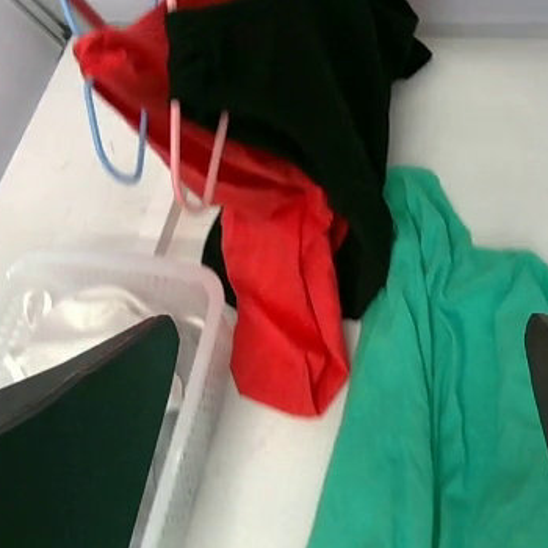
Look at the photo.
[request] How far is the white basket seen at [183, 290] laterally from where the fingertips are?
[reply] left: 6.1 in
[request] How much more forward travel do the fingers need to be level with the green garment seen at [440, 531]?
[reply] 2.2 in
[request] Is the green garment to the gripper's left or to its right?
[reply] right
